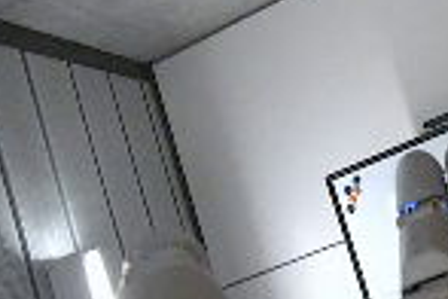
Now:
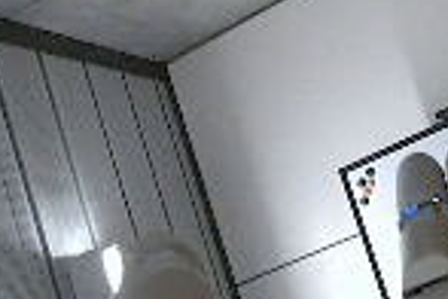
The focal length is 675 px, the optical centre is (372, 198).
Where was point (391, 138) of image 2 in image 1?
[377, 147]
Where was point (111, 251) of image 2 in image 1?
[93, 255]
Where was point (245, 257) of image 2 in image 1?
[229, 262]
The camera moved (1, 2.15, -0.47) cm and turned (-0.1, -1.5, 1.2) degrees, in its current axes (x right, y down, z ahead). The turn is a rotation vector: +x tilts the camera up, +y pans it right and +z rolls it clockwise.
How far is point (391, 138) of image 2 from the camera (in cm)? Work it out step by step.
Match in image 1: (377, 147)
Lens distortion: small, but non-square pixels can throw off triangulation
Estimated depth: about 247.0 cm
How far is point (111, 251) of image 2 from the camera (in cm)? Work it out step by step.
Match in image 1: (93, 255)
Lens distortion: small, but non-square pixels can throw off triangulation
Estimated depth: about 209.6 cm
